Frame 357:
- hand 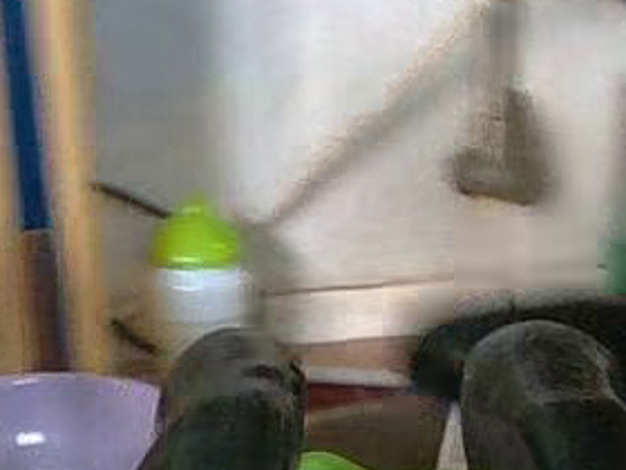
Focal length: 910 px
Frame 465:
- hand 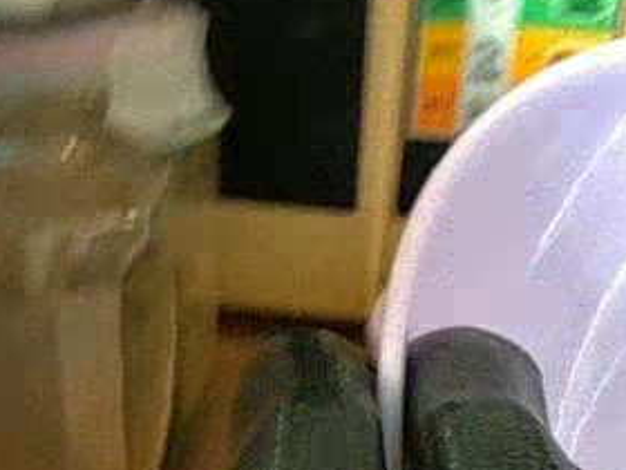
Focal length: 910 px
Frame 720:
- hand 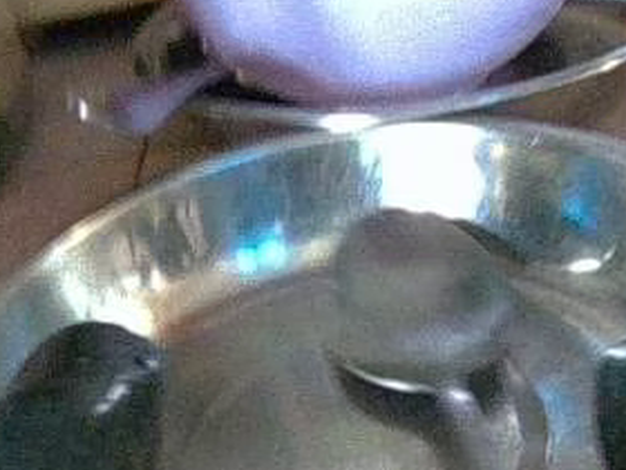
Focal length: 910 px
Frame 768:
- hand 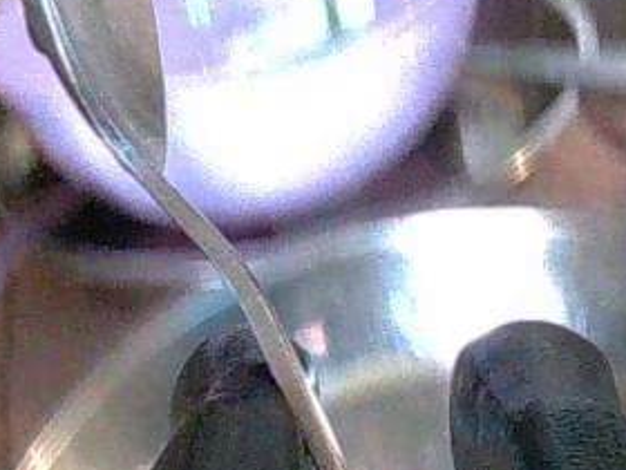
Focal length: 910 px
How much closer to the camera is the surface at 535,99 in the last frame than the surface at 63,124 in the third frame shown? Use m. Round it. 0.09 m
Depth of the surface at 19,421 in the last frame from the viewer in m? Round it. 0.23 m
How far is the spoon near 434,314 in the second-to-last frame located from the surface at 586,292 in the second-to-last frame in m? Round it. 0.04 m
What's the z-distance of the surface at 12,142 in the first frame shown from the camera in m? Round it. 0.36 m
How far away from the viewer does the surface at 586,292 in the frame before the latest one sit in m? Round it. 0.19 m
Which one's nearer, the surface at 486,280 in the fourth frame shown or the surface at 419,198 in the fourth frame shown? the surface at 486,280 in the fourth frame shown
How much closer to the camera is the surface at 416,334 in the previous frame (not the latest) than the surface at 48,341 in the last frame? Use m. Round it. 0.07 m
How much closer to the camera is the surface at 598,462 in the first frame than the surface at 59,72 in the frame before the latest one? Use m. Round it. 0.31 m
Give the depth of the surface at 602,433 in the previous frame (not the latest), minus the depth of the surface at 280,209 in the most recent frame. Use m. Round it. -0.13 m
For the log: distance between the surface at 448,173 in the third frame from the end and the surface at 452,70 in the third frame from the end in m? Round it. 0.23 m
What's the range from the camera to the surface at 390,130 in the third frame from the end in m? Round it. 0.34 m
